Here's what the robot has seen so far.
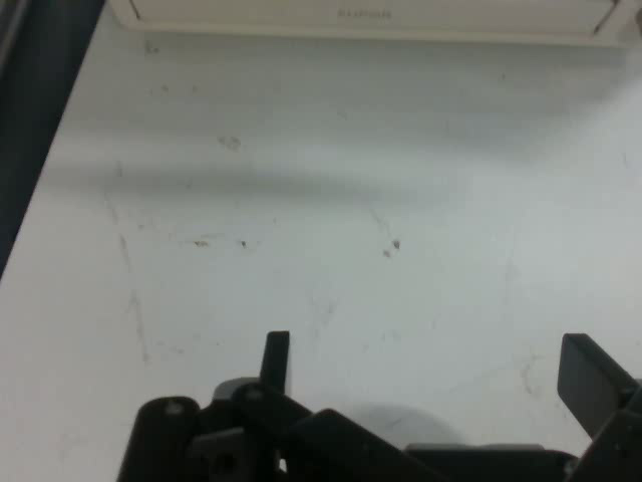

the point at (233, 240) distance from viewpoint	51 centimetres
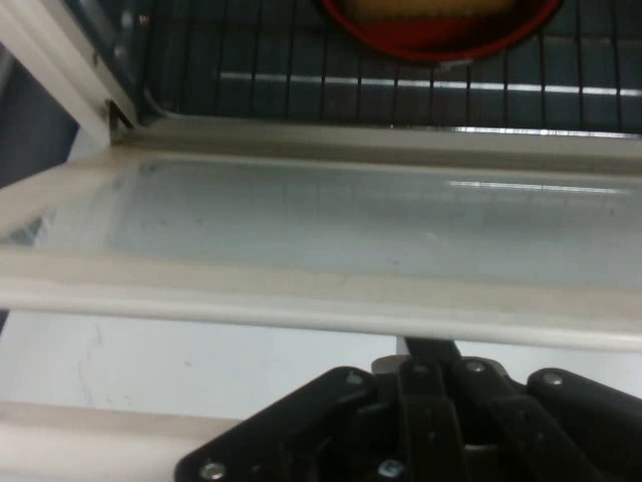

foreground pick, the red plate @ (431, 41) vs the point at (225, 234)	the red plate @ (431, 41)
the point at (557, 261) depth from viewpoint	41 centimetres
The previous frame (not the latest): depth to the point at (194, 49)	57 centimetres
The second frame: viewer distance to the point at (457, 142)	38 centimetres
